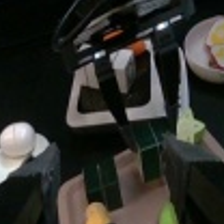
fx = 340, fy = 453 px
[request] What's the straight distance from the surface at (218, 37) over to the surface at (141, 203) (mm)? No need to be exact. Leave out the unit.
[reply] 260
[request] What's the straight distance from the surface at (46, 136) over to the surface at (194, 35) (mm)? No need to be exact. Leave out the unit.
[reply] 275
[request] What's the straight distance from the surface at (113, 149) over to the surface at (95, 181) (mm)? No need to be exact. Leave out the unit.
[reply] 85
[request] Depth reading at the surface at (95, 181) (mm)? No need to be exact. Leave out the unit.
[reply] 412
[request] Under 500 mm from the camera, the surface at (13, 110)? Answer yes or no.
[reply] No
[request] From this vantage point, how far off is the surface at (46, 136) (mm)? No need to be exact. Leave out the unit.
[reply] 540
